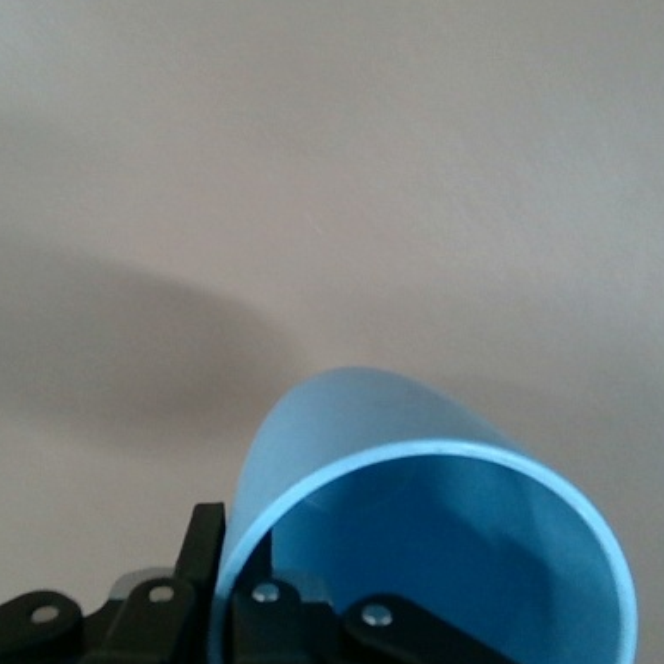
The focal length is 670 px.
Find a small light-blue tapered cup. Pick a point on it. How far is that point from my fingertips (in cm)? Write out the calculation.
Where the fingertips would meet: at (230, 570), depth ≈ 16.4 cm
Small light-blue tapered cup: at (382, 487), depth ≈ 23.0 cm
Ahead = object depth − fingertip depth = 23.0 − 16.4 = 6.6 cm
Right of the fingertips ≈ 4.9 cm
Down from the fingertips ≈ -0.4 cm
Total distance = √(ahead² + right² + down²) = √(6.6² + 4.9² + (-0.4)²) = 8.2 cm
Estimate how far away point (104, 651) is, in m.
0.095
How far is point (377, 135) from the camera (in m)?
0.284
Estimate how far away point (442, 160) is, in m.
0.288
